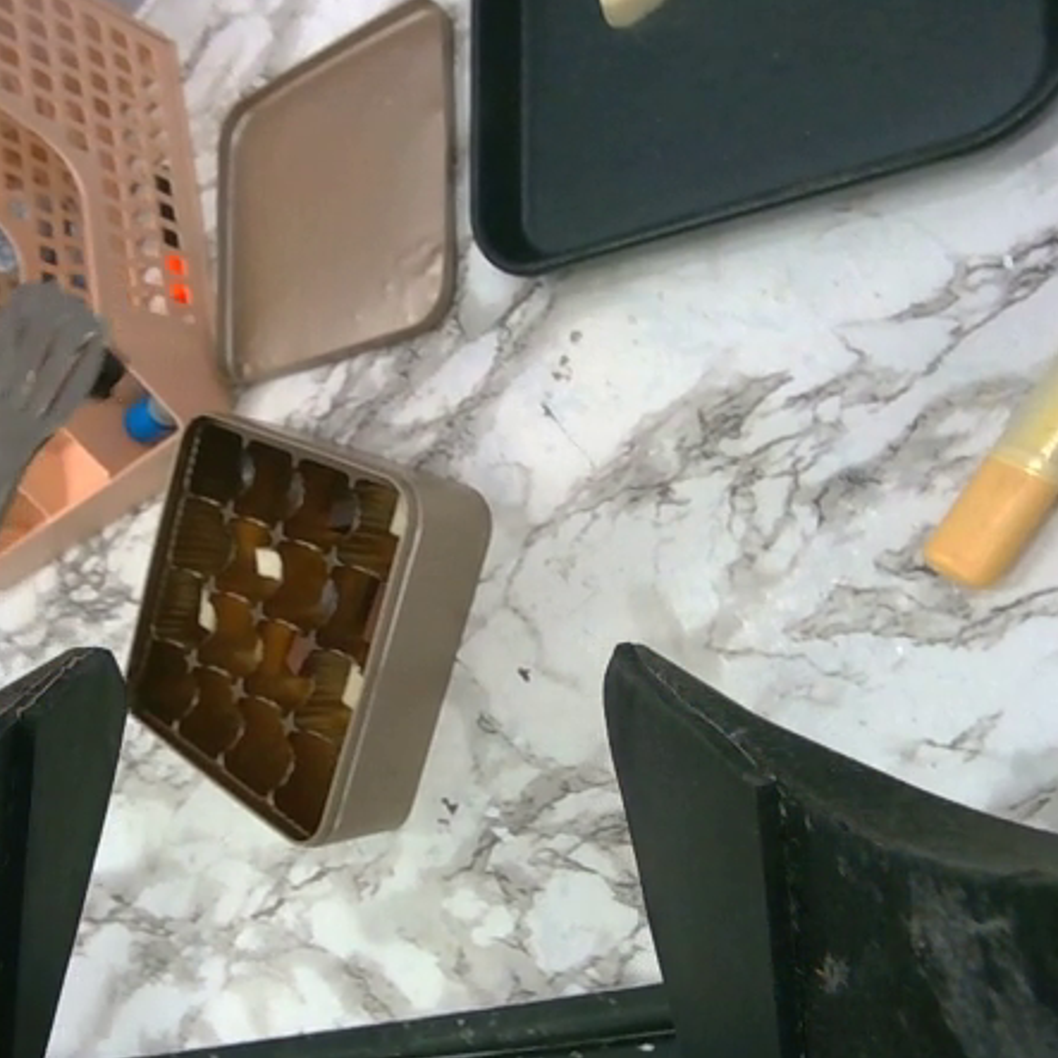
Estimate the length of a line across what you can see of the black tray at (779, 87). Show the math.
Physical span ≈ 23.0 cm
Edges: (474, 121), (1023, 121)
Apparent span = 1023 - 474 = 549 px
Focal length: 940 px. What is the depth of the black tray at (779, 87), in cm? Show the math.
Depth = focal length · physical span / apparent span = 940 · 23.0 / 549 = 39.4 cm
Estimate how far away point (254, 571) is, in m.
0.513
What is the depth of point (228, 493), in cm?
52.4
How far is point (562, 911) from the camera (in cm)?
41.3
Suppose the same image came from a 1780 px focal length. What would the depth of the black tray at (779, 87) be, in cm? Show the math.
Depth = focal length · physical span / apparent span = 1780 · 23.0 / 549 = 74.6 cm
